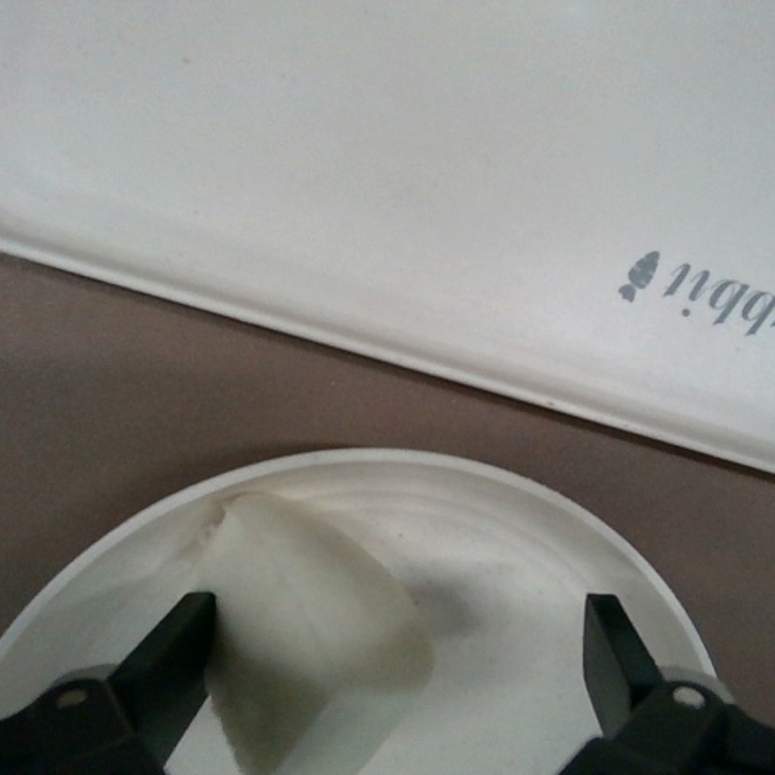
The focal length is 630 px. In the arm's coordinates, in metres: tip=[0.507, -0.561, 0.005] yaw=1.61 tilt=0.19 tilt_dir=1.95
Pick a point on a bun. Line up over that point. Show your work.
Bun: pixel (307, 622)
Where the gripper would land: (401, 631)
Error right in the picture: about -0.022 m
Error up in the picture: about 0.016 m
Picture right, in the arm's axes = (cos(yaw), sin(yaw)) = (cos(1.61), sin(1.61)) = (-0.039, 0.999)
Picture up, in the arm's axes = (-sin(yaw), cos(yaw)) = (-0.999, -0.039)
Move = error right * picture right + error up * picture up = -0.022 * (-0.039, 0.999) + 0.016 * (-0.999, -0.039) = (-0.015, -0.023) m
Target = tip + move = (0.507, -0.561) + (-0.015, -0.023) = (0.492, -0.584) m
Length of the move = sqrt((-0.015)^2 + (-0.023)^2) = 0.027 m
Lined up already (within 0.02 m)? 0.027 >= 0.02, so no
